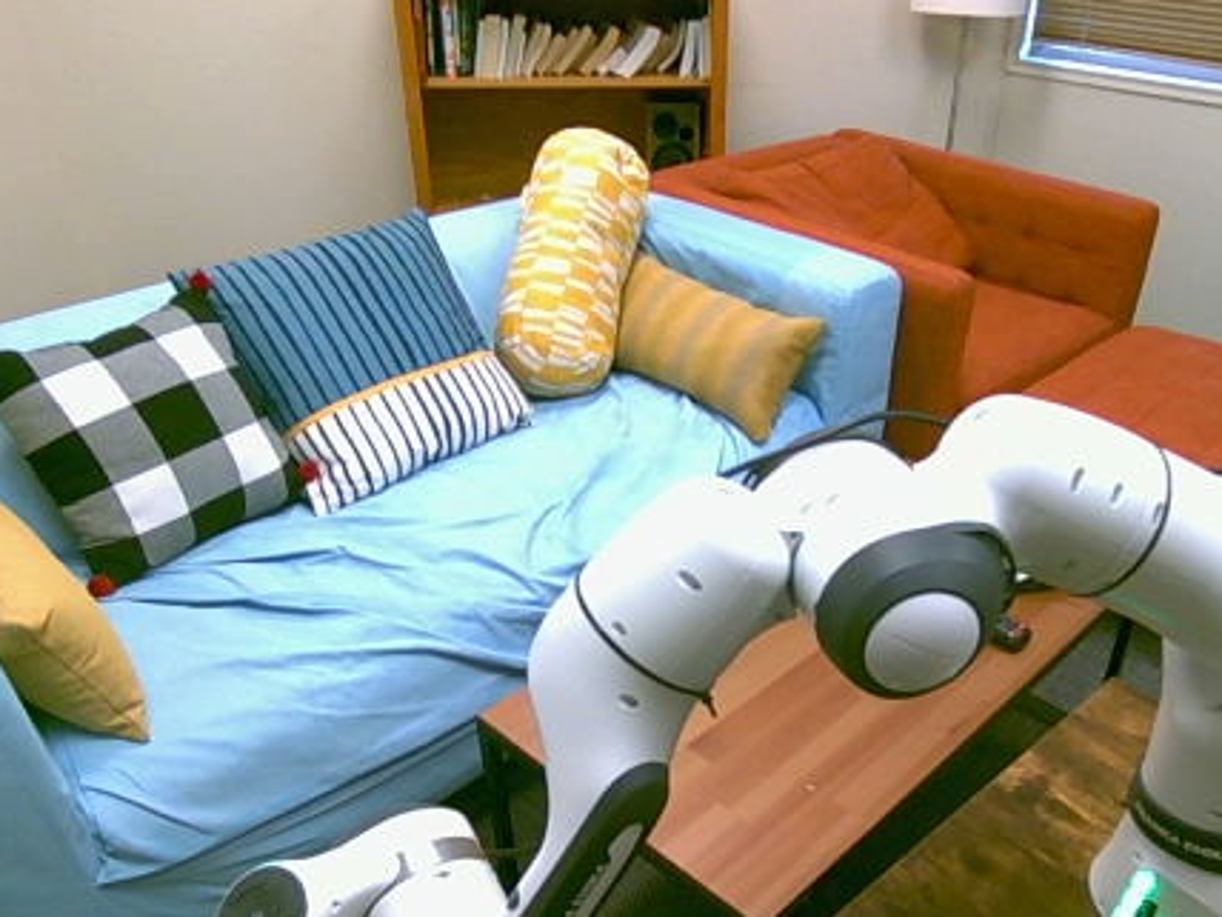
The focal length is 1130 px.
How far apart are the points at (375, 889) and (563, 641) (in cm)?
22.0
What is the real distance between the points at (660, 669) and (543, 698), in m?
0.077
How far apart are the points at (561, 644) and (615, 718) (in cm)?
5.7
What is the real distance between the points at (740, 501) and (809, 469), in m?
0.075
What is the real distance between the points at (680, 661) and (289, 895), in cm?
29.7
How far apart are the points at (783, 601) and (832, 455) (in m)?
0.101
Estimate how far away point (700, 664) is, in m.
0.690
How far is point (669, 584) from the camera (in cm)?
66.8
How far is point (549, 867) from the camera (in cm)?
69.7
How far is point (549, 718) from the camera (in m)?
0.699
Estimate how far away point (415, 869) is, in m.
0.759
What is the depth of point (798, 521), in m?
0.691
